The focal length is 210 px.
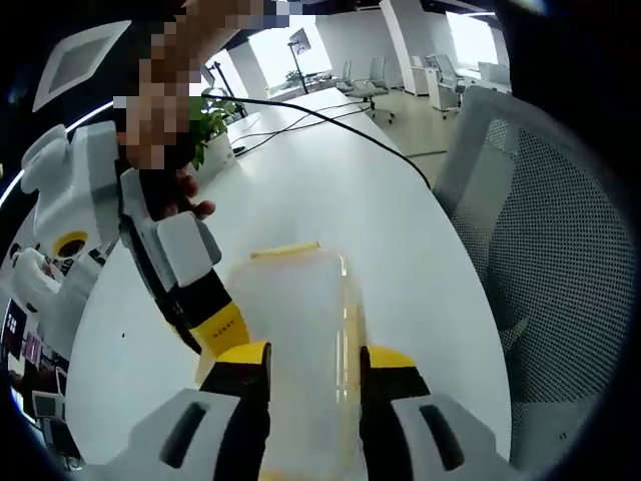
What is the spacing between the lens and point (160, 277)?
0.270 feet

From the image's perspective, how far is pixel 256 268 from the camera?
28.1 centimetres

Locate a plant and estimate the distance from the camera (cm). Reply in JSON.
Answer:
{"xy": [215, 116], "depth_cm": 53.1}

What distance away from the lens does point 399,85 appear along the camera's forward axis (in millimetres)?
3850

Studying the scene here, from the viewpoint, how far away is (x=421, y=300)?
188 millimetres

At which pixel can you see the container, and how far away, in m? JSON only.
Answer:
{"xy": [295, 332], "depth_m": 0.205}

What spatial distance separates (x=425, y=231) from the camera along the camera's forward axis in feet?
0.781

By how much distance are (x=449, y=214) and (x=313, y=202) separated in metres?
0.217

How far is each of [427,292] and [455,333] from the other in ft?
0.173

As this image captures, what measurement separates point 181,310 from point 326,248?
0.202 metres

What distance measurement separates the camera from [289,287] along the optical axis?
245 mm

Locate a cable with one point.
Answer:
(331,120)

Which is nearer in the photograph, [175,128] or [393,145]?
[175,128]

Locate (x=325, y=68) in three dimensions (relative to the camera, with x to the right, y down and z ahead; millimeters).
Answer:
(179, -3940, 3390)

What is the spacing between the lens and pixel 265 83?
154.16 inches

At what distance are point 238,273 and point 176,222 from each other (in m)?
0.217

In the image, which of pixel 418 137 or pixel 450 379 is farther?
pixel 418 137

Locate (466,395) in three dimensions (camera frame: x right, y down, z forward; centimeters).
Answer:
(12.8, 12.5, 11.3)

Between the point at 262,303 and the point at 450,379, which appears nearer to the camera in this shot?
the point at 450,379

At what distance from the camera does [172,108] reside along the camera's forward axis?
86mm
